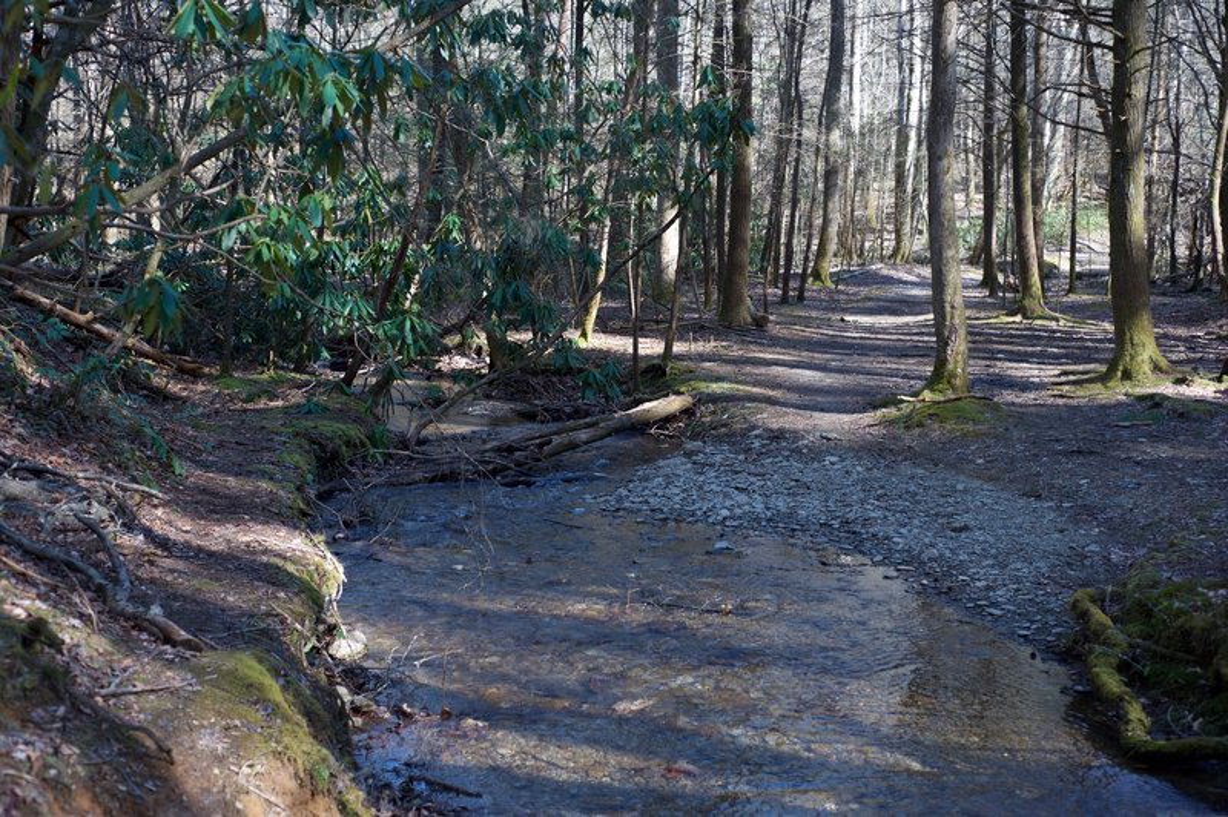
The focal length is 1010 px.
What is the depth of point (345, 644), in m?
6.465
